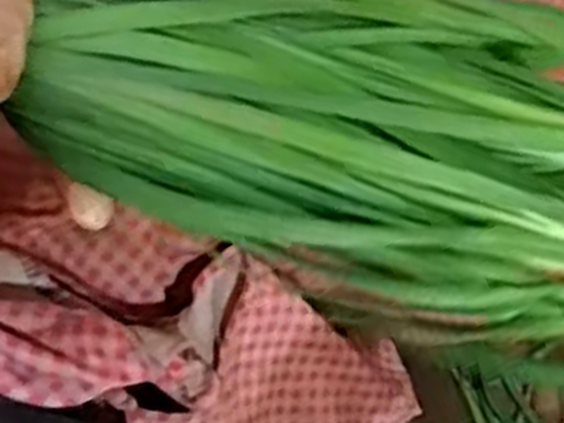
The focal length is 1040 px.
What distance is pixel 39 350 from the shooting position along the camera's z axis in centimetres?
40.5

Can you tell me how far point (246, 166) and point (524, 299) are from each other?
0.320ft

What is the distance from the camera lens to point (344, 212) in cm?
33.2

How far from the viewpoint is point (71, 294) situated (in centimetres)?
41.2

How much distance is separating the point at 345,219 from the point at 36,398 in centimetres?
15.5

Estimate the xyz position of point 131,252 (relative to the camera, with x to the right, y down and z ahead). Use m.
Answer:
(-0.065, 0.018, 0.454)

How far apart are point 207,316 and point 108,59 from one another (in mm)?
169

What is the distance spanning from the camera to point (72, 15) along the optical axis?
350 mm

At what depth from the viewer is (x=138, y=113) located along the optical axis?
339 mm

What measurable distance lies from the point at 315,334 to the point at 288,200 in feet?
0.660

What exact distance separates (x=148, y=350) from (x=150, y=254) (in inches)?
2.63

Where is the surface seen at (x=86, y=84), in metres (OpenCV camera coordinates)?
(-0.065, -0.042, 0.344)

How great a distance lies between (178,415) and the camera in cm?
45.1

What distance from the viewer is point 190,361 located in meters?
0.410

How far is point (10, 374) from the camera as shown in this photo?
405 mm

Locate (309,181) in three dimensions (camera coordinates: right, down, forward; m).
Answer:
(0.009, -0.010, 0.332)

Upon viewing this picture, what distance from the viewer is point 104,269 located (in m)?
0.446
